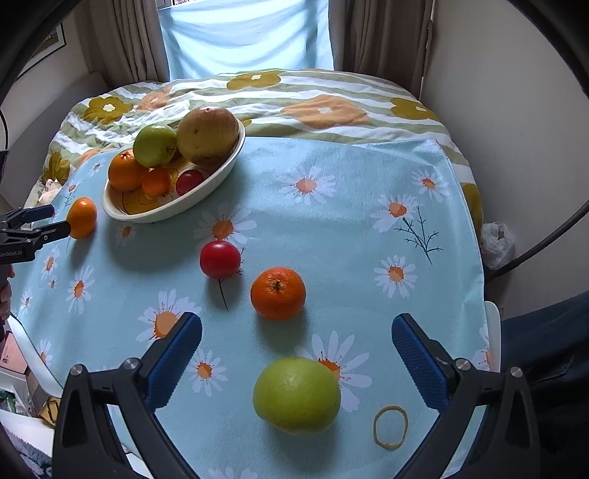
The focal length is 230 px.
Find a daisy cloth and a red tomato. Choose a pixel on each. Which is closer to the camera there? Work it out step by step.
Daisy cloth: at (373, 225), depth ~ 20.3 cm
Red tomato: at (219, 257), depth ~ 16.4 cm
Comparison: 16.4 < 20.3
Closer to the camera: red tomato
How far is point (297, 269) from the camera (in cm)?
18.4
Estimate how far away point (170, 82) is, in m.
0.888
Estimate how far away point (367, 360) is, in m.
0.146
